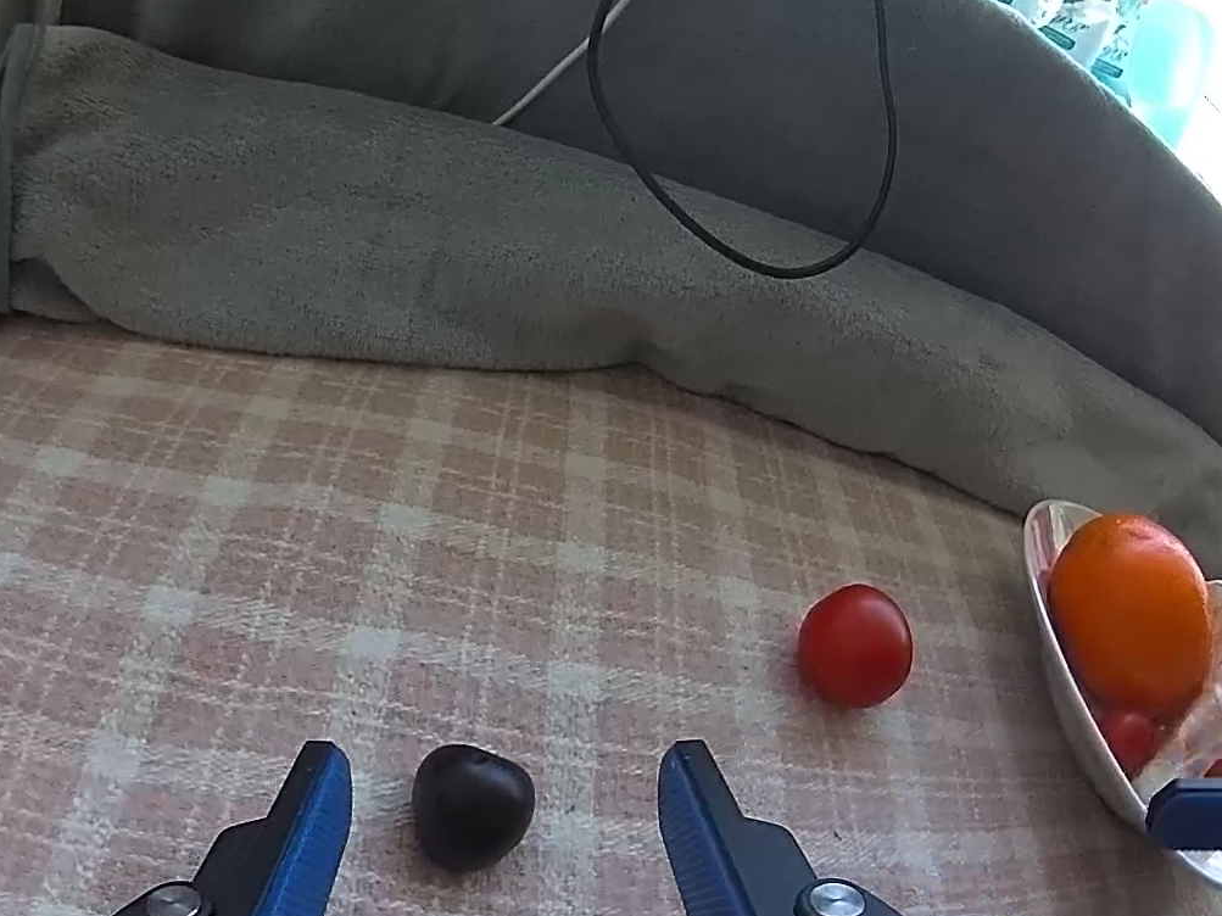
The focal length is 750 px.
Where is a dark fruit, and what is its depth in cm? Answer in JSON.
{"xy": [469, 797], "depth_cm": 13.5}
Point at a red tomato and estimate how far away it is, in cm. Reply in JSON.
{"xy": [855, 642], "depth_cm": 18.0}
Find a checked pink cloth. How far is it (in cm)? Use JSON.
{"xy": [56, 620], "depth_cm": 15.0}
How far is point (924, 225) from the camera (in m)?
0.256
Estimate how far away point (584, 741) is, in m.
0.167
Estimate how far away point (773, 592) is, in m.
0.216
